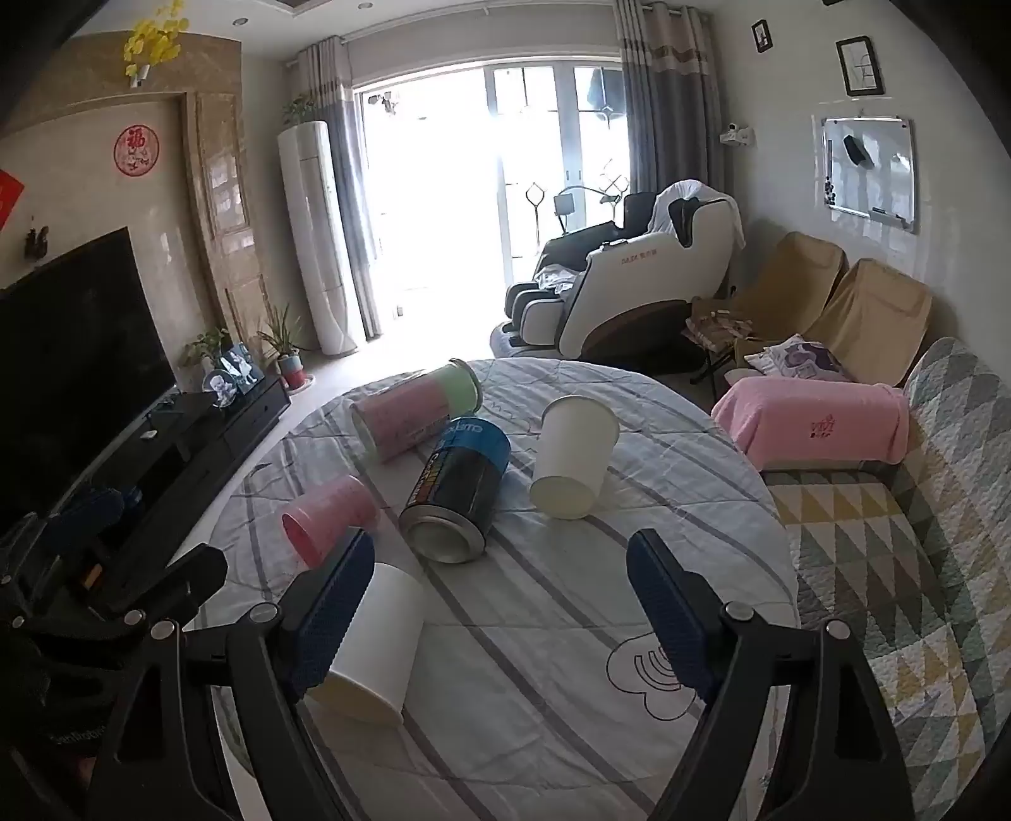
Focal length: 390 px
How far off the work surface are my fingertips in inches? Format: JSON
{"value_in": 5.2}
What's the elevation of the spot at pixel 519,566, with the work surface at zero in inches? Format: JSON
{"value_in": 0.0}
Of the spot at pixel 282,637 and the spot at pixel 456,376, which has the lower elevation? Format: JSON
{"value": "spot at pixel 456,376"}
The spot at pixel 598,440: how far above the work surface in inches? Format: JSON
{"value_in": 1.9}
